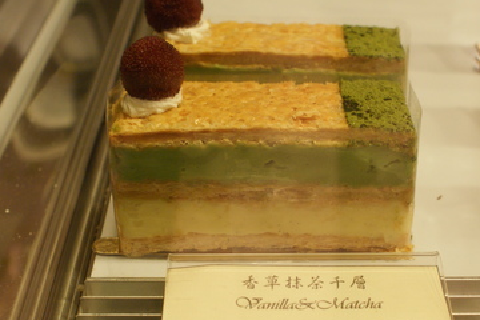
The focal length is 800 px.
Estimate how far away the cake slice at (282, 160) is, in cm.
29.0
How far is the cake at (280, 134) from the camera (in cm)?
29.0
